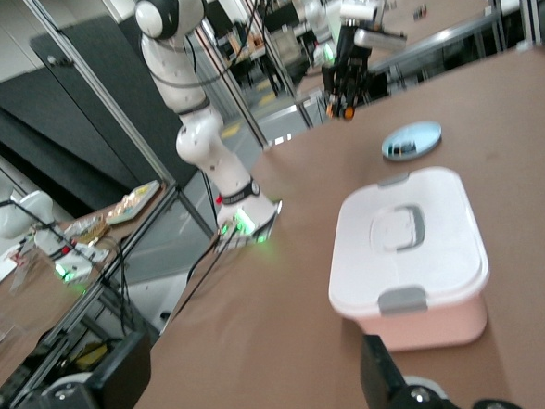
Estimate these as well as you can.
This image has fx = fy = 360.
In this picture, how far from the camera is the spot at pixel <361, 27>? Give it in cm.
Close to 75.1cm.
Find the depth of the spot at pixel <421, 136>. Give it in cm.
Roughly 110.3cm from the viewpoint.
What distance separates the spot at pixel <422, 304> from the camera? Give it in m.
Maybe 0.475m.
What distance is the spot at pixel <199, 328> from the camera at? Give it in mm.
Its depth is about 914mm.
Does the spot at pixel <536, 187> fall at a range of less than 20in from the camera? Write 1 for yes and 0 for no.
0
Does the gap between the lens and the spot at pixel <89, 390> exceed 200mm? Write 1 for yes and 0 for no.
0
